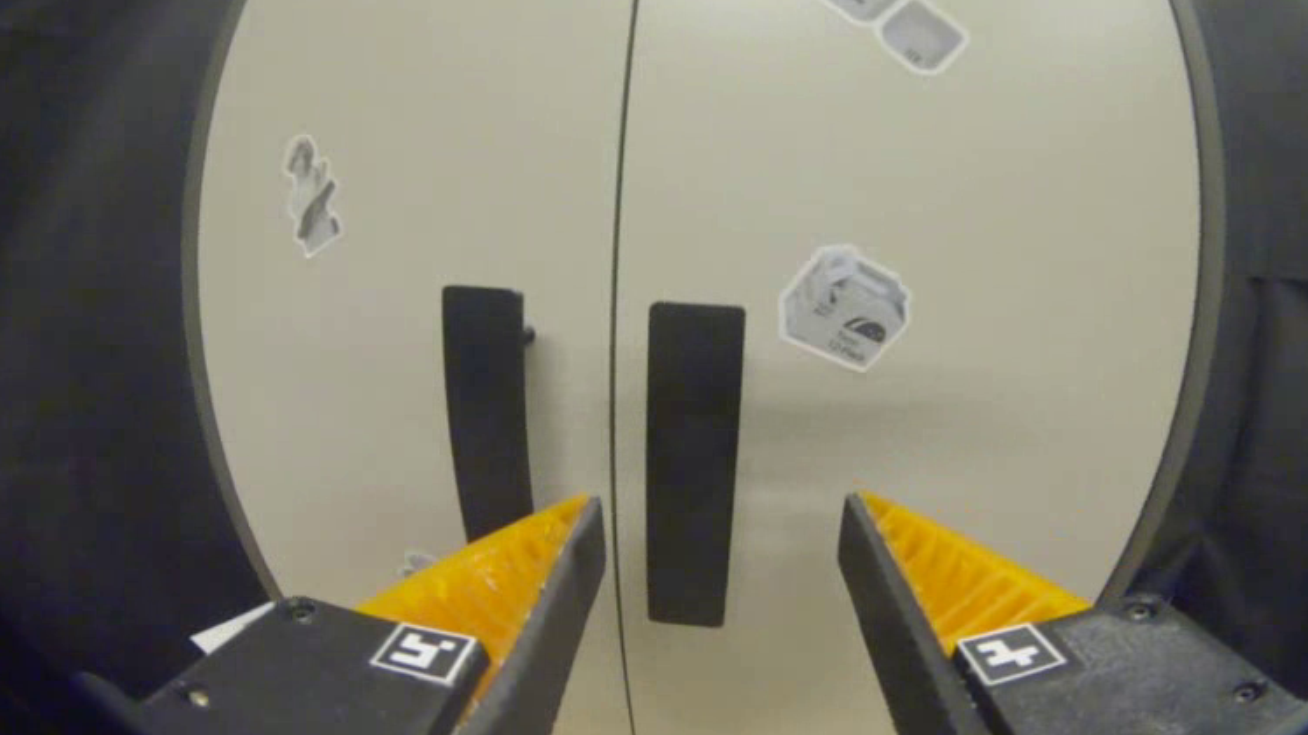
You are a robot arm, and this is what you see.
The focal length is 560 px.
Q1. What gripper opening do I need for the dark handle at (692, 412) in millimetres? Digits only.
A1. 31

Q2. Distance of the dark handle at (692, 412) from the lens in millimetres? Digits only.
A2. 184

